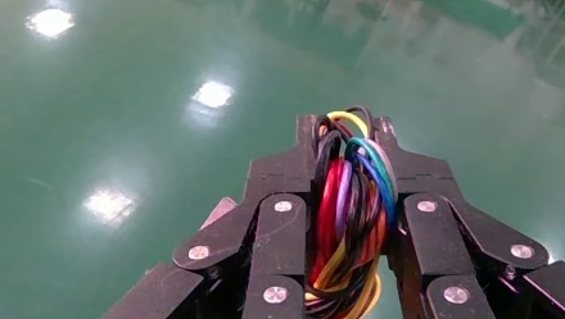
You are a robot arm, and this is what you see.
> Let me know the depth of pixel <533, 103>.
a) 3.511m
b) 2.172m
a) 3.511m
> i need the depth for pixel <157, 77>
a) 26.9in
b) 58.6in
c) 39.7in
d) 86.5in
d) 86.5in
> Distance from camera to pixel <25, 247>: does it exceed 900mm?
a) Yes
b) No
a) Yes
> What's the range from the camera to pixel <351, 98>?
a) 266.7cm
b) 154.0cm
a) 266.7cm
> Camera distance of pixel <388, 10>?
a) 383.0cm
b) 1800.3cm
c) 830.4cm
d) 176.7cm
a) 383.0cm
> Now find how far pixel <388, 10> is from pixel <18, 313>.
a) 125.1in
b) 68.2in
a) 125.1in
